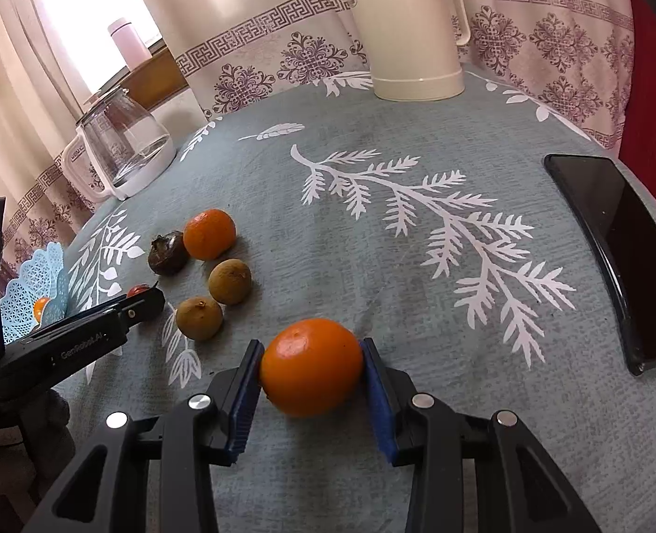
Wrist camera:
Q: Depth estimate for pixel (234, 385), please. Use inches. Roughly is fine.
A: 3 in
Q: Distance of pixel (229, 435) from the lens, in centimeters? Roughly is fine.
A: 6 cm
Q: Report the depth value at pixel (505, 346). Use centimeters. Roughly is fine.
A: 11 cm
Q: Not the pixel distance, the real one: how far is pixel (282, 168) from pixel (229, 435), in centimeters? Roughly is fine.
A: 24 cm
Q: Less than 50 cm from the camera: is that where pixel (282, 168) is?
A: yes
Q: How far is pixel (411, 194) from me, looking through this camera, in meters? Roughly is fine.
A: 0.18 m
